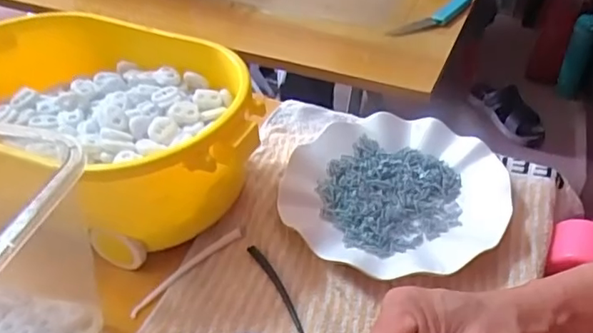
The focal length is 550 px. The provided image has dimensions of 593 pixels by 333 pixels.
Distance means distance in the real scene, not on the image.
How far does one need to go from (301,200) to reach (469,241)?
0.137 m

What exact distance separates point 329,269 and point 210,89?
0.180 metres

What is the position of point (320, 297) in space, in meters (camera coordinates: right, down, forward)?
(0.018, 0.094, 0.391)

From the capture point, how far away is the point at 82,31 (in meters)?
0.496

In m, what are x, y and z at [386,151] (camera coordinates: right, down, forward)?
(0.082, -0.013, 0.493)

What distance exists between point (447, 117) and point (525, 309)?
3.713ft

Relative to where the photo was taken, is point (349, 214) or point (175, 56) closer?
point (349, 214)

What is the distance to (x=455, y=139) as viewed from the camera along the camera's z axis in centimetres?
48.7

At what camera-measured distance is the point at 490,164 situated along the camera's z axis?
0.461 meters

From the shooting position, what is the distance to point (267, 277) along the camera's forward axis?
0.408 metres

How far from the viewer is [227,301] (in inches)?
15.69

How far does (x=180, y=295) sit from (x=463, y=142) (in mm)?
269

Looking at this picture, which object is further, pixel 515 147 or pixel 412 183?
pixel 515 147

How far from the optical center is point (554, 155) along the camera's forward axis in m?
1.303

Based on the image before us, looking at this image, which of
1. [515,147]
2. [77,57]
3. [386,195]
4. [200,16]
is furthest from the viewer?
[515,147]

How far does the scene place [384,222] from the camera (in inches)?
16.98

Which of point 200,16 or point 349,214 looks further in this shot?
point 200,16

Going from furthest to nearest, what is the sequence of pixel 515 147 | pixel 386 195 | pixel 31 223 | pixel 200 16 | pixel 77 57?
pixel 515 147
pixel 200 16
pixel 77 57
pixel 386 195
pixel 31 223

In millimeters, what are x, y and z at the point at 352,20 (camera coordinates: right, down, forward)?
(85, -212, 810)

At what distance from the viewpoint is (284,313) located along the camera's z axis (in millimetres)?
387

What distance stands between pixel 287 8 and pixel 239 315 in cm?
48.4

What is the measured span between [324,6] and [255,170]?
0.381 meters

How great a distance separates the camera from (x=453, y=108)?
140.9 cm
